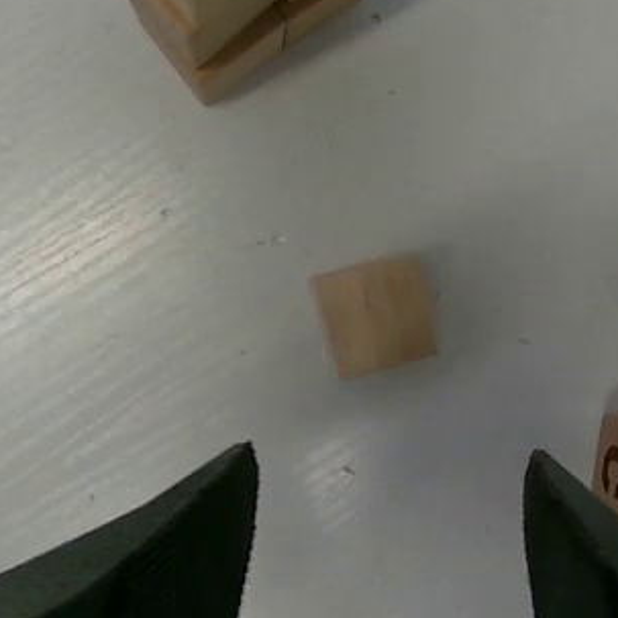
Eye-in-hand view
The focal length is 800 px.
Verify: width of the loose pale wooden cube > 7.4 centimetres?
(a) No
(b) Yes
a

